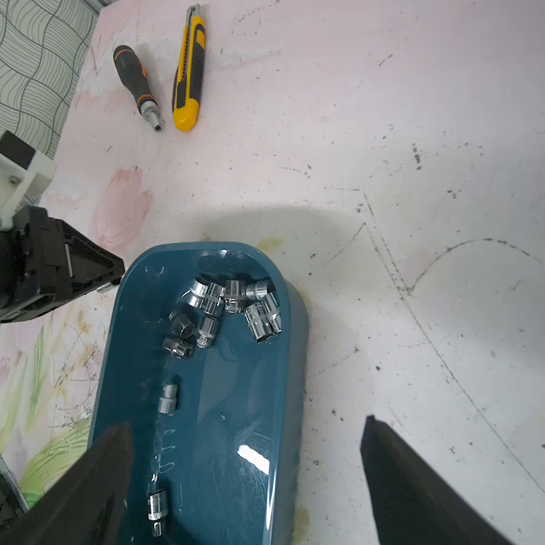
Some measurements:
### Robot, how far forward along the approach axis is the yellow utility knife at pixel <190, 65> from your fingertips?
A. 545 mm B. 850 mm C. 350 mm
C

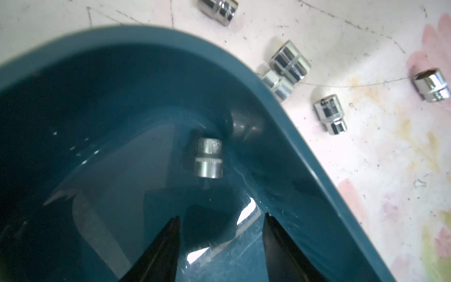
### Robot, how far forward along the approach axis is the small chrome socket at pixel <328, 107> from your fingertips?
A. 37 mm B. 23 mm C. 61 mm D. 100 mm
C

